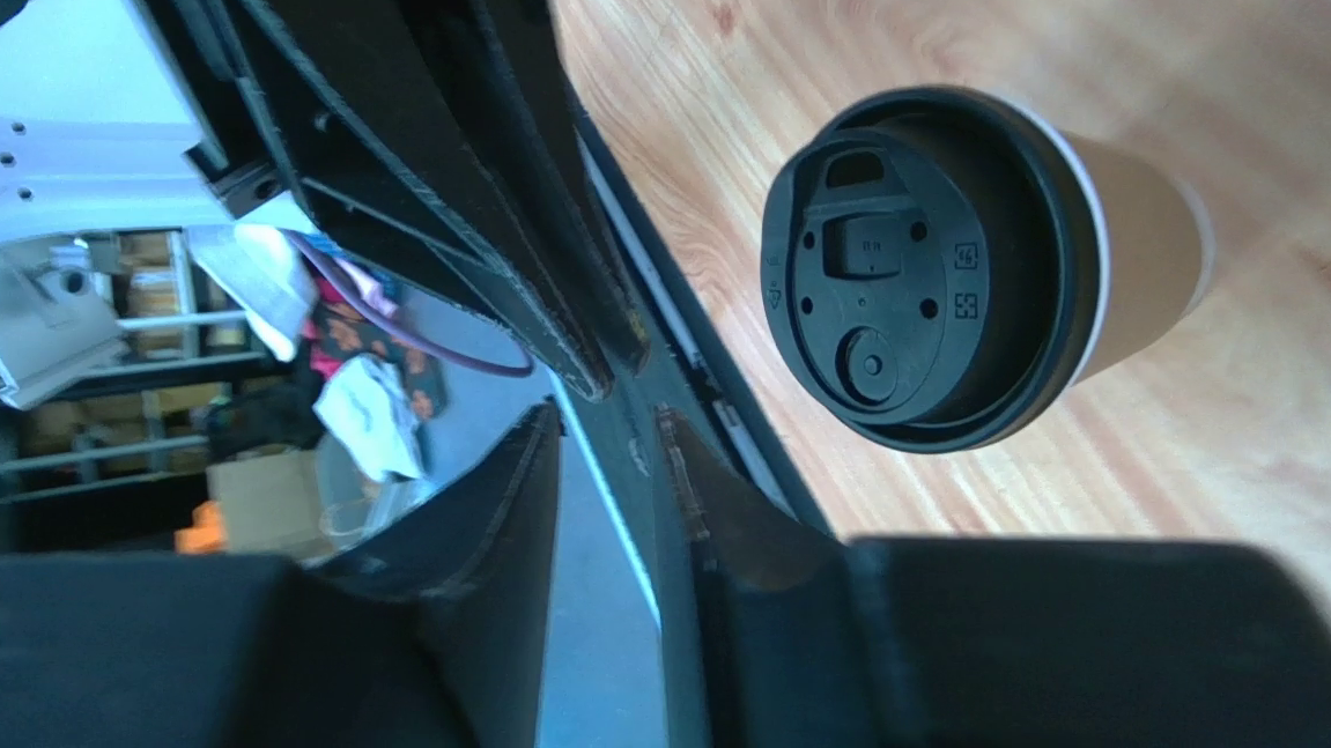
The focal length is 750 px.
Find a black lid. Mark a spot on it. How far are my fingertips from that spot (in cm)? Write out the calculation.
Where the fingertips would meet: pixel (601, 415), depth ≈ 14.9 cm
Black lid: pixel (930, 235), depth ≈ 16.2 cm
Ahead = object depth - fingertip depth = 16.2 - 14.9 = 1.3 cm
Right of the fingertips ≈ 7.1 cm
Down from the fingertips ≈ -3.8 cm
Straight-line distance = sqrt(ahead^2 + right^2 + down^2) = sqrt(1.3^2 + 7.1^2 + (-3.8)^2) = 8.2 cm
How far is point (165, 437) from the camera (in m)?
4.389
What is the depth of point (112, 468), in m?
4.274
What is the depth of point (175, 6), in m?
0.134
